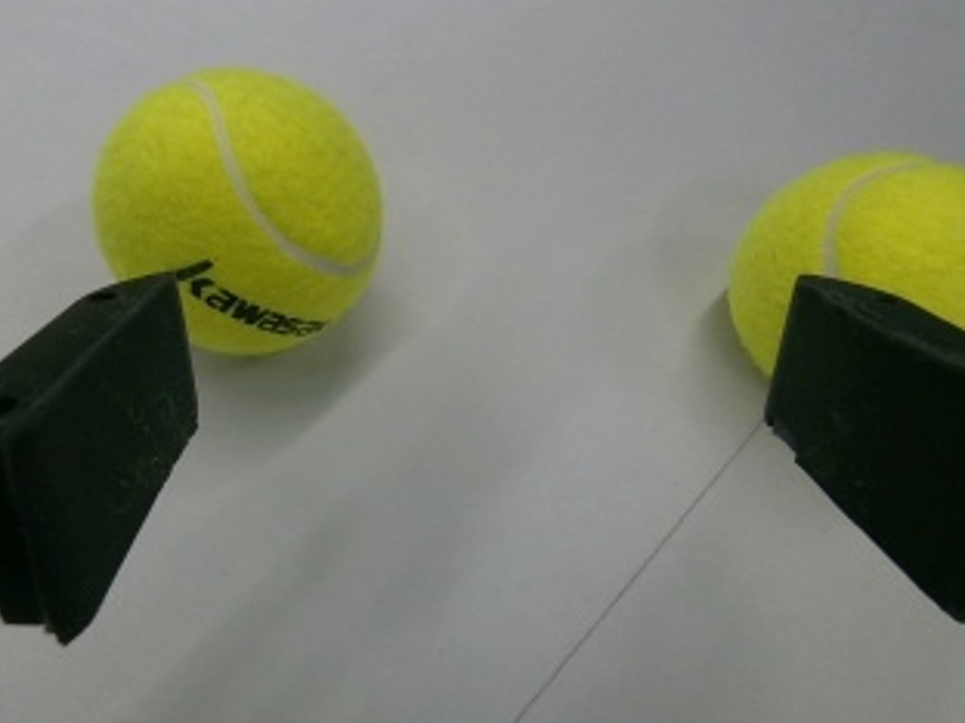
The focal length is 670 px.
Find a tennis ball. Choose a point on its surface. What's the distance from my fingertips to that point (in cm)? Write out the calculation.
Where the fingertips would meet: pixel (468, 335), depth ~ 10.8 cm
Tennis ball: pixel (236, 186), depth ~ 13.2 cm
Ahead = object depth - fingertip depth = 13.2 - 10.8 = 2.4 cm
Right of the fingertips ~ -4.5 cm
Down from the fingertips ~ -3.0 cm
Straight-line distance = sqrt(ahead**2 + right**2 + down**2) = sqrt(2.4**2 + (-4.5)**2 + (-3.0)**2) = 5.9 cm
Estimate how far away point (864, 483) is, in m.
0.081
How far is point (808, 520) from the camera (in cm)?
17.8
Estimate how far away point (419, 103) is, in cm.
23.4
